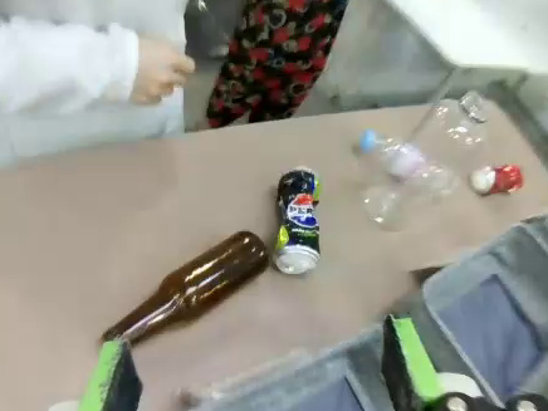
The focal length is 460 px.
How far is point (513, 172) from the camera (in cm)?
76.1
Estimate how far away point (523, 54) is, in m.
1.574
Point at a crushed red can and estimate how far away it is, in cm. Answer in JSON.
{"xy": [494, 179], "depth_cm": 73.6}
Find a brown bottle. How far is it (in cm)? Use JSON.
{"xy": [204, 282], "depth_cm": 45.0}
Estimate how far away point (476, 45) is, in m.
1.301
